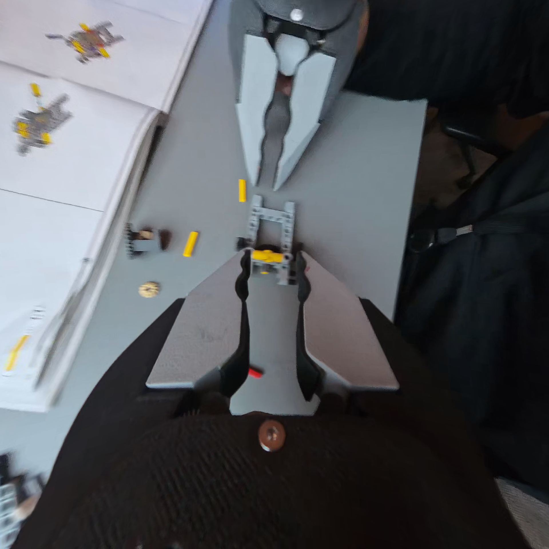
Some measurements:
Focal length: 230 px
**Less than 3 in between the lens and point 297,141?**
No.

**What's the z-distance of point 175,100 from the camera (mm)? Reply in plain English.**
Relative to the camera, point 175,100 sits at a depth of 240 mm.

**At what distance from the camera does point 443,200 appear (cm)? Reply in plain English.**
Point 443,200 appears at a camera distance of 117.2 cm.

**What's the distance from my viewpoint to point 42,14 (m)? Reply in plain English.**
Seen from the camera, point 42,14 lies at a depth of 0.234 m.

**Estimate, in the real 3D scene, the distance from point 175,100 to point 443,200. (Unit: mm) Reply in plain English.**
distance from point 175,100 to point 443,200 is roughly 1353 mm

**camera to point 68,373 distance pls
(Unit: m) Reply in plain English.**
Point 68,373 appears at a camera distance of 0.166 m.

